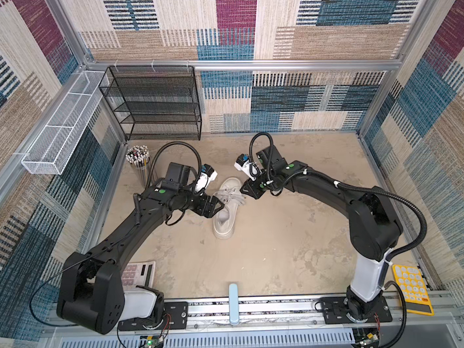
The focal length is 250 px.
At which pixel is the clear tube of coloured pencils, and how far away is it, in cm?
(139, 157), 90.5 cm
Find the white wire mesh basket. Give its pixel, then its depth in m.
(54, 147), 0.729 m
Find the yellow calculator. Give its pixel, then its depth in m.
(411, 277), 0.804 m
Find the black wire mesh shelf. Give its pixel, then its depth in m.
(146, 100), 1.105 m
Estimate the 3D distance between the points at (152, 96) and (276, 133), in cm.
61.6
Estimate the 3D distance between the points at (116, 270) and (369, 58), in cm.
107.6
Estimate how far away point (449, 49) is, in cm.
75.3
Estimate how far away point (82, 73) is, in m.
0.900
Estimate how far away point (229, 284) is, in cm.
77.1
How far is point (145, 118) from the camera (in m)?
1.179
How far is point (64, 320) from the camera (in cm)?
43.1
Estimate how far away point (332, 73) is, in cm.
102.2
